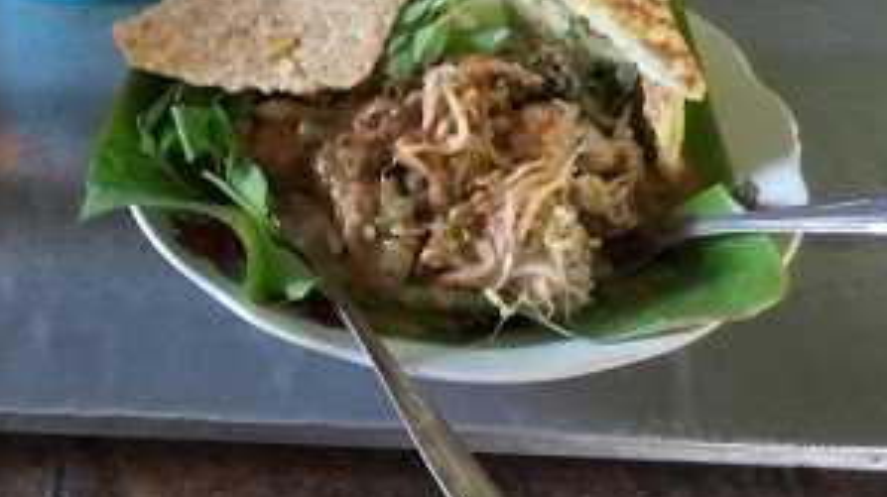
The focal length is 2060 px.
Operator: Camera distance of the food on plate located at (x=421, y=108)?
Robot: About 64.9 cm
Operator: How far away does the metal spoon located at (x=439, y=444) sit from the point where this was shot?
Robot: About 56.8 cm
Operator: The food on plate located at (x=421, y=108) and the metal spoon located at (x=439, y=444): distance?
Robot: About 12.2 cm
